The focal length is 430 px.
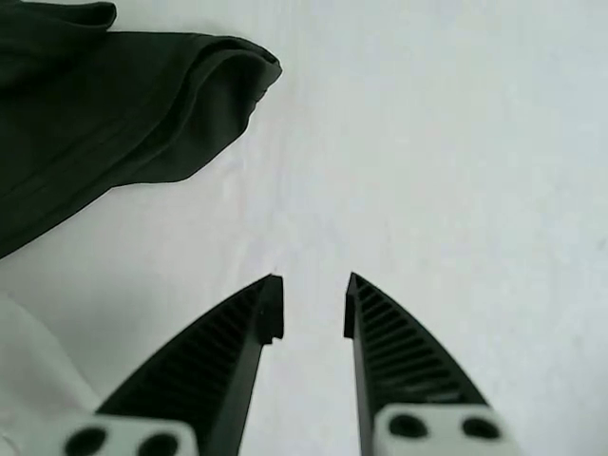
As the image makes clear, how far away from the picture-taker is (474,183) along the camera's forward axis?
0.731 feet

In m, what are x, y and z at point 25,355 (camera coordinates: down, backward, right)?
(0.071, -0.238, -0.155)

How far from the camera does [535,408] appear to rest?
24.7cm

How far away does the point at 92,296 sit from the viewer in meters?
0.236

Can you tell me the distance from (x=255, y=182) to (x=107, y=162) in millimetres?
70

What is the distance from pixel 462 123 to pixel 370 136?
4.7 centimetres

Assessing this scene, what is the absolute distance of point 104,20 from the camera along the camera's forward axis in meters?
0.196

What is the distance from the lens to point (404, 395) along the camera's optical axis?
0.083 metres

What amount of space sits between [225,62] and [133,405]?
0.150 m

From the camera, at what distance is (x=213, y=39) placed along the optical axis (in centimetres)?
19.2

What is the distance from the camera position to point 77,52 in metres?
0.194

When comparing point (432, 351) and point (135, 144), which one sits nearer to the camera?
point (432, 351)

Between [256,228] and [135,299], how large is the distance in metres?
0.079

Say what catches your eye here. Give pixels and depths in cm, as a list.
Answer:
- dark shirt (114, 114): 19.8 cm

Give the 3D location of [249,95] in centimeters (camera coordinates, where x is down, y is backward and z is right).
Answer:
(-6.2, -20.1, -2.5)

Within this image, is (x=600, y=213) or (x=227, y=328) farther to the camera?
(x=600, y=213)

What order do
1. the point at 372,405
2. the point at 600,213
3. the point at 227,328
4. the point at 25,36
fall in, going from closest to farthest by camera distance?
the point at 372,405 → the point at 227,328 → the point at 25,36 → the point at 600,213

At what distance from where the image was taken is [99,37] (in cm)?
19.6
